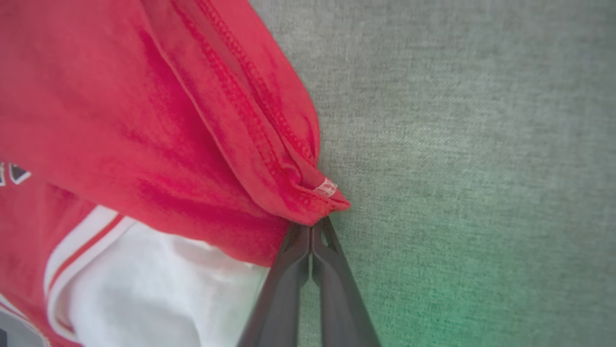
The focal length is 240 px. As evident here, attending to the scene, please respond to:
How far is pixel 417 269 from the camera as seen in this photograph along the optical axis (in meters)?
0.09

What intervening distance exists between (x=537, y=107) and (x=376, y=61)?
53mm

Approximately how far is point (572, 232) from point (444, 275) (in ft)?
0.14

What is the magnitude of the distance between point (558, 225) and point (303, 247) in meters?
0.08

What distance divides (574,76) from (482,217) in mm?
53

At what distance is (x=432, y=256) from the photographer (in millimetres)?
84

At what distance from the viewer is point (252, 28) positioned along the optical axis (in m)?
0.09

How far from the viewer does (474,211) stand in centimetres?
7.9

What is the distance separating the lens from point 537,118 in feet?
0.24

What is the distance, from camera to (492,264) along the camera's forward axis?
0.08m

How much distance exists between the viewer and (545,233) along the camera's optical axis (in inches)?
2.96

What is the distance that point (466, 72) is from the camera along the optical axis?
7.7 cm

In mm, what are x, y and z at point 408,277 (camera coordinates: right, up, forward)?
(37, -38, 86)

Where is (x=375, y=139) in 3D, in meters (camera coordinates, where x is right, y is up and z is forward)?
(0.024, 0.012, 0.084)
